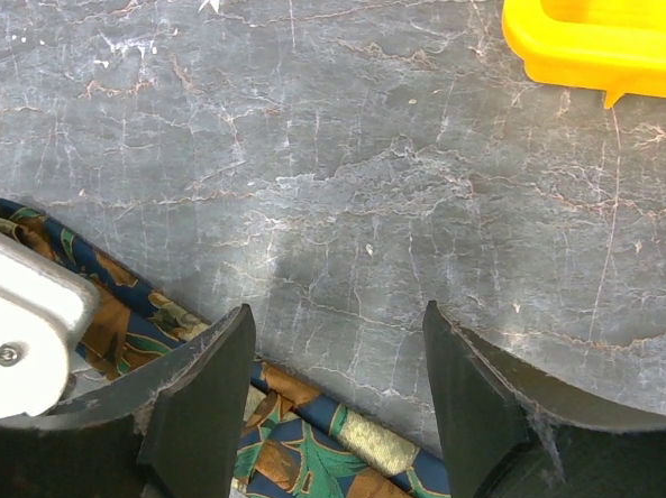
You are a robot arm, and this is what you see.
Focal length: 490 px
How far apart sideways are the gripper tips and the flat strip seen at x=319, y=451, and in what direction?
Answer: Left by 1.0 centimeters
Range to the flat strip seen at x=319, y=451?
a. 22.8 centimeters
b. 12.1 centimeters
Answer: a. 22.8 centimeters
